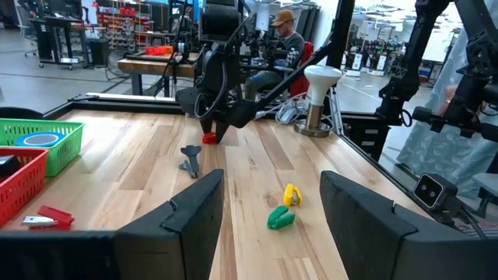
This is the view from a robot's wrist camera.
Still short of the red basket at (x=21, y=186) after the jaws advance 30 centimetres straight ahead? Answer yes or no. no
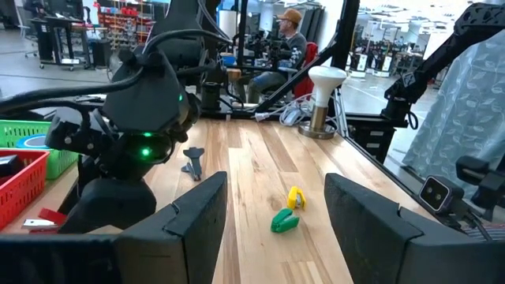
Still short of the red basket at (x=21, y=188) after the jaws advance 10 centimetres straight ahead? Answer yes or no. yes
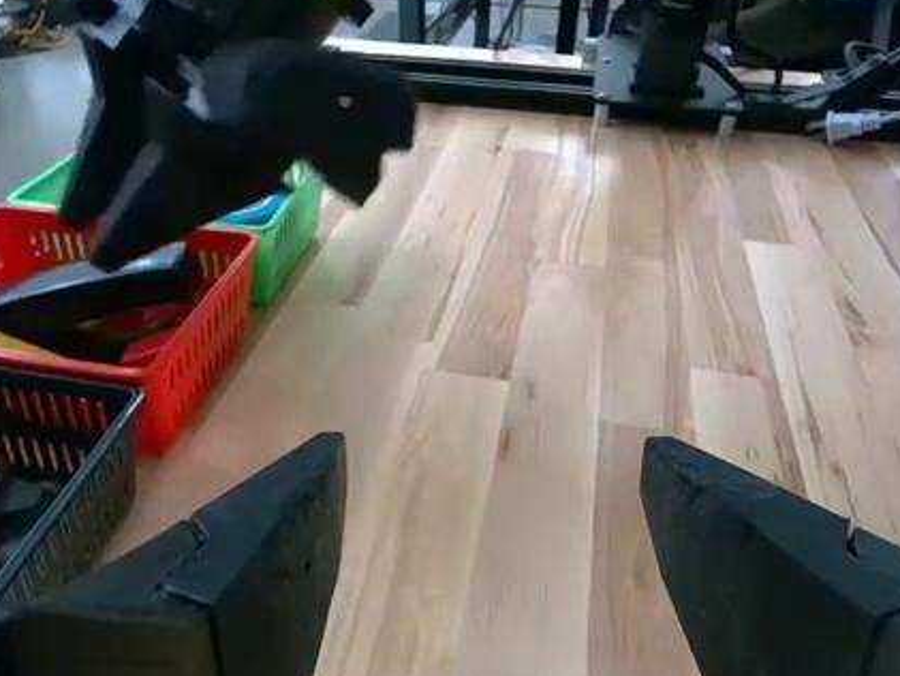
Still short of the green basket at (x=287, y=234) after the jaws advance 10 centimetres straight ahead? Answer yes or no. yes
